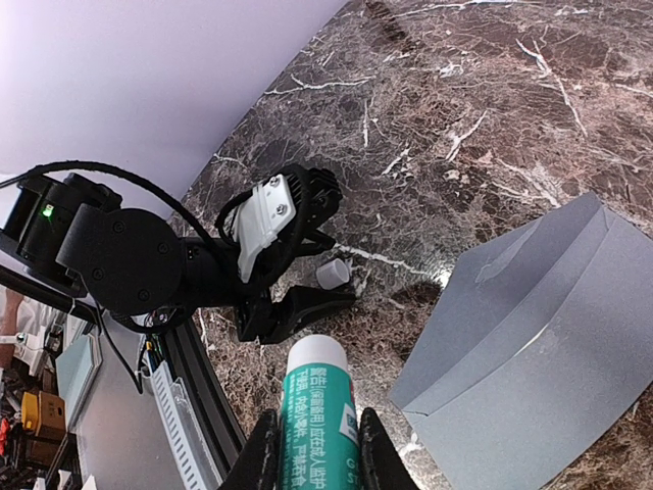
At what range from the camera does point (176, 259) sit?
0.591 ft

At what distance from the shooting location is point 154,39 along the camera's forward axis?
1.736ft

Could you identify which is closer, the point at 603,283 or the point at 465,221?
the point at 603,283

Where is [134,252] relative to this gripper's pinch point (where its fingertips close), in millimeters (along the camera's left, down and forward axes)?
(98, -48, 76)

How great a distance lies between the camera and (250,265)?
9.72 inches

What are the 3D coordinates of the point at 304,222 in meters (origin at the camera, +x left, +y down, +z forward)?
(0.008, -0.015, 0.215)

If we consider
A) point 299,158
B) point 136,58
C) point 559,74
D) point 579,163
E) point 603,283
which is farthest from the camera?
point 136,58

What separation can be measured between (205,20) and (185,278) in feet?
1.907

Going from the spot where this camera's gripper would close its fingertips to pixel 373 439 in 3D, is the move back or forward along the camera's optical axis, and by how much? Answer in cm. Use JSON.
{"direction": "back", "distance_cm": 1.9}

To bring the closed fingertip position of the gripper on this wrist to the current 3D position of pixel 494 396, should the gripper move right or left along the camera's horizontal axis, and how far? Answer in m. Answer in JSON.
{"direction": "right", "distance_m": 0.120}

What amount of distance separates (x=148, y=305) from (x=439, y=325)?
0.616 ft

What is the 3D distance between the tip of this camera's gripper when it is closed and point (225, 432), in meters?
0.302

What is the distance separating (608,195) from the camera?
201 millimetres

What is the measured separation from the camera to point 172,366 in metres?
0.450

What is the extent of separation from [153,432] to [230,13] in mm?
748

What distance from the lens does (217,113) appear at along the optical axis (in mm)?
660

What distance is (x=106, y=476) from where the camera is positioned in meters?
0.452

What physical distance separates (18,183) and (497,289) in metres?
0.367

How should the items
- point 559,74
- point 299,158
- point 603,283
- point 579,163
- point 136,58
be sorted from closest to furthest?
1. point 603,283
2. point 579,163
3. point 559,74
4. point 299,158
5. point 136,58

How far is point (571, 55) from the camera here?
260 mm

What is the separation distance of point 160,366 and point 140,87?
0.499 metres

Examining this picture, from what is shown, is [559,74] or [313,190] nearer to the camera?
[313,190]

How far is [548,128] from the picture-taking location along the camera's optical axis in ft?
0.838

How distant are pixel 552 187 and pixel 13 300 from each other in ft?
6.013

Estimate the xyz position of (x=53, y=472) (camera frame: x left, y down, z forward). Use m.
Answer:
(0.654, 0.561, 0.569)

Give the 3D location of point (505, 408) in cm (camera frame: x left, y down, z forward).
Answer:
(-12.6, 10.8, 19.3)
